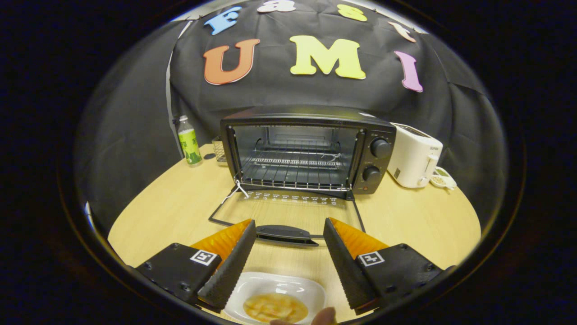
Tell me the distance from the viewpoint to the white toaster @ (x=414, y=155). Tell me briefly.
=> 0.28 meters.
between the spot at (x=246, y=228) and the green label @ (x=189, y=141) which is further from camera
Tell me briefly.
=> The farther one is the green label @ (x=189, y=141).
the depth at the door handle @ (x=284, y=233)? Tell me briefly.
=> Depth: 0.20 meters.
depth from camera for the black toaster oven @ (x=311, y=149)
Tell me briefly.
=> Its depth is about 0.49 meters.
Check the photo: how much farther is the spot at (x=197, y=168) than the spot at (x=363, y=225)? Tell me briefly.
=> It's 0.21 meters farther away.
